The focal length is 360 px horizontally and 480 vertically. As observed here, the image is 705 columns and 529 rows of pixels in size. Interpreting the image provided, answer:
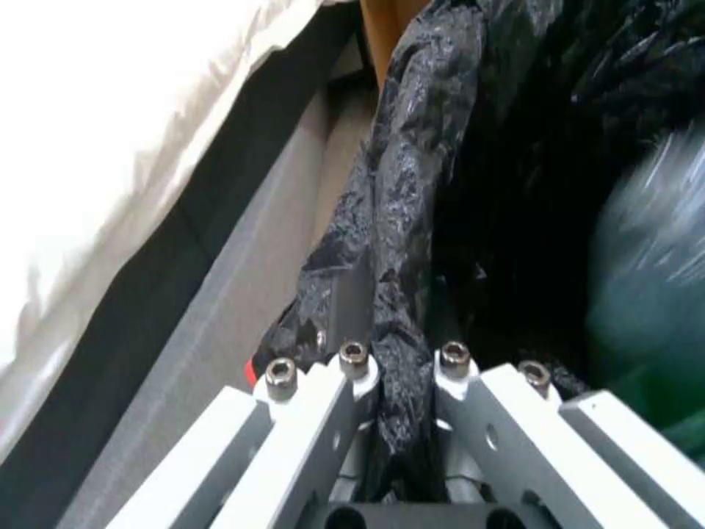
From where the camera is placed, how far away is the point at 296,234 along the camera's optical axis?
0.700 meters

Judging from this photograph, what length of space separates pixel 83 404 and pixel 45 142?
0.606ft

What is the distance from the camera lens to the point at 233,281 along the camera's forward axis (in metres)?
0.507

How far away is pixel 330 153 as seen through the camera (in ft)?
3.463

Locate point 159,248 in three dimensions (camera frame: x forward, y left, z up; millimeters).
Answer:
(424, 232, 17)

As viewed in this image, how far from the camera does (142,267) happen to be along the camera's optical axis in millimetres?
400

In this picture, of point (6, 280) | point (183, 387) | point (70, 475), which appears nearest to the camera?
point (6, 280)

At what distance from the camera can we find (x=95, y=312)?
35.0cm

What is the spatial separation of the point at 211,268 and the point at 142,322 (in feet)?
0.399

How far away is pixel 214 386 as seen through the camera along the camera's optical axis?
46.5 cm

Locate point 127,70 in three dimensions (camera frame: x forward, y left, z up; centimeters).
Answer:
(35.3, 22.7, 14.8)

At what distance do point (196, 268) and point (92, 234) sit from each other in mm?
167

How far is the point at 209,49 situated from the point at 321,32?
1.456ft

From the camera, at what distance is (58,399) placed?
0.321 meters

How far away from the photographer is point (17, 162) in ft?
0.882

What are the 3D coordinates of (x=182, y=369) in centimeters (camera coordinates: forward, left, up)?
(42.3, 20.4, -9.1)

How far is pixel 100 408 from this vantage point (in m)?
0.358

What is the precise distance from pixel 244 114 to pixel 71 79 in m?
0.278

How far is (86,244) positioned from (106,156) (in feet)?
0.210

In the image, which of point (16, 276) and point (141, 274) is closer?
point (16, 276)

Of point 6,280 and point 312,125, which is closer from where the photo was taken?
point 6,280

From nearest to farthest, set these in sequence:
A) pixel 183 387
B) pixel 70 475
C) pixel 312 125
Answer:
pixel 70 475 → pixel 183 387 → pixel 312 125

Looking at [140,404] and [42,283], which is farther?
[140,404]
